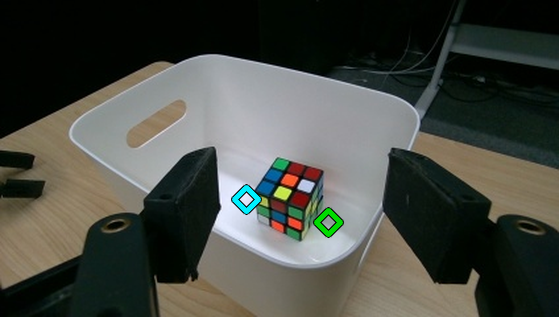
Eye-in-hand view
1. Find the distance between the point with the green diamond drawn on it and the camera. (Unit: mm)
Approx. 330 millimetres.
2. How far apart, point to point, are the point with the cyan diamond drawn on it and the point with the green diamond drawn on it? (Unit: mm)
Approx. 104 millimetres.
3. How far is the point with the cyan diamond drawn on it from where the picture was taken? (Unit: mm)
Approx. 360 millimetres.
